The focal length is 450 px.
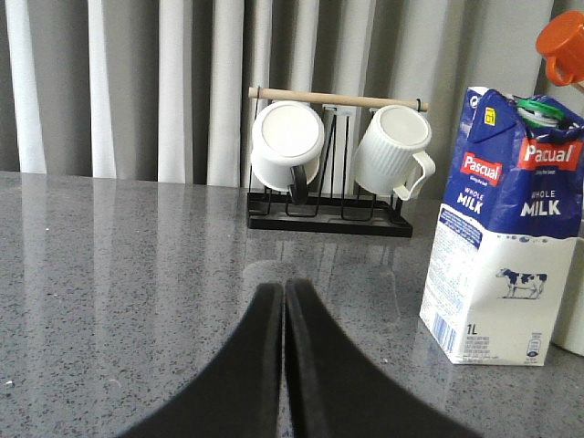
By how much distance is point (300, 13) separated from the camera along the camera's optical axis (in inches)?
27.24

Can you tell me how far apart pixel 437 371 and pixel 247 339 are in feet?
0.943

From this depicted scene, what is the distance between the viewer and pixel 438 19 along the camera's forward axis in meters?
0.699

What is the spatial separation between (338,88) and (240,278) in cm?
41.0

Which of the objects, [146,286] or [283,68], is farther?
[283,68]

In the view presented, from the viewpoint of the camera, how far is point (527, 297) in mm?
318

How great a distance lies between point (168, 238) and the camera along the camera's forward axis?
52.3 centimetres

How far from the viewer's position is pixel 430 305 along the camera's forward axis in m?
0.374

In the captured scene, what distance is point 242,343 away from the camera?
0.271ft

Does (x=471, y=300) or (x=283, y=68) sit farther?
(x=283, y=68)

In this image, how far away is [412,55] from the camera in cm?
72.3

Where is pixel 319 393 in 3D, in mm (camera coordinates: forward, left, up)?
(66, -4, -28)

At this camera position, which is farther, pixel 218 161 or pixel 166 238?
pixel 218 161

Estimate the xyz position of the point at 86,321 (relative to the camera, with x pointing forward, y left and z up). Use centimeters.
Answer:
(34.9, 15.8, -9.3)

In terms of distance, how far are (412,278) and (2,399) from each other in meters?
0.368

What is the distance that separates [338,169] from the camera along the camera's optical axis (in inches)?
28.65

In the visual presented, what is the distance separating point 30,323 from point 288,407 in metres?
0.311

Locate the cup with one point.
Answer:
(574, 302)
